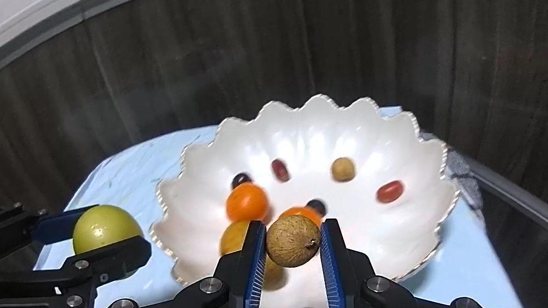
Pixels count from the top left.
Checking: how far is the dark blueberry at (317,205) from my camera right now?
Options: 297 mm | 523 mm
297 mm
